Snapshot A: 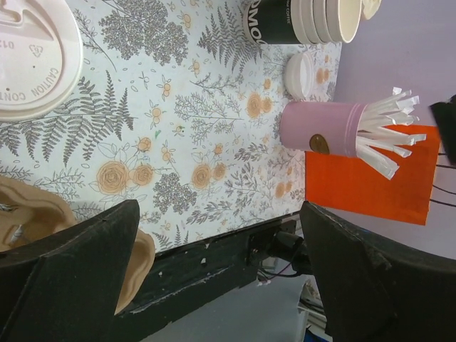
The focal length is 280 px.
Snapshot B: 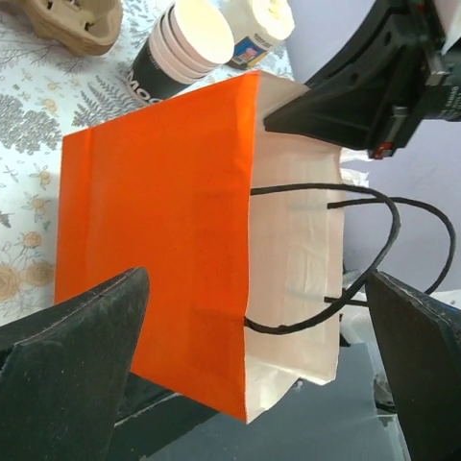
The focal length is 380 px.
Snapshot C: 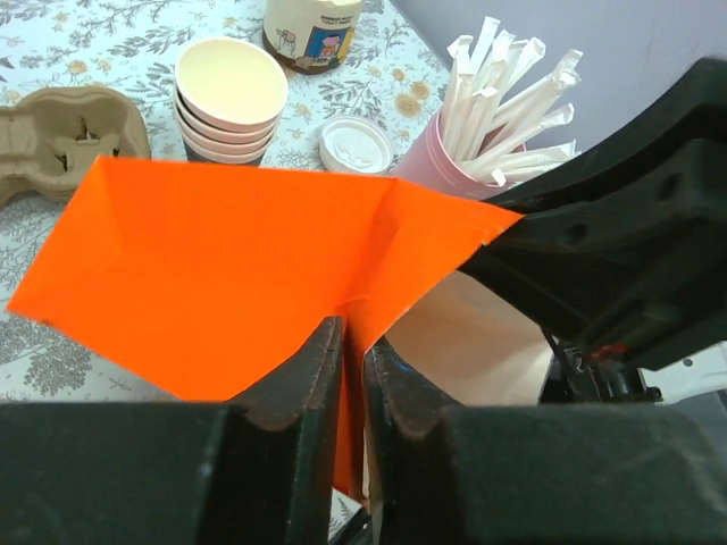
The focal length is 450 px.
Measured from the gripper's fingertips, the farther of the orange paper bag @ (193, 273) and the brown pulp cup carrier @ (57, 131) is the brown pulp cup carrier.
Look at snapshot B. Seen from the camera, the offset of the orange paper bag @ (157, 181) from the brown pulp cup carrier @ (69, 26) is 146mm right, 203mm down and 155mm back.
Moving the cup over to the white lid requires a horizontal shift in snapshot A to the left.
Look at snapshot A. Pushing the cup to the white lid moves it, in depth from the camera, closer
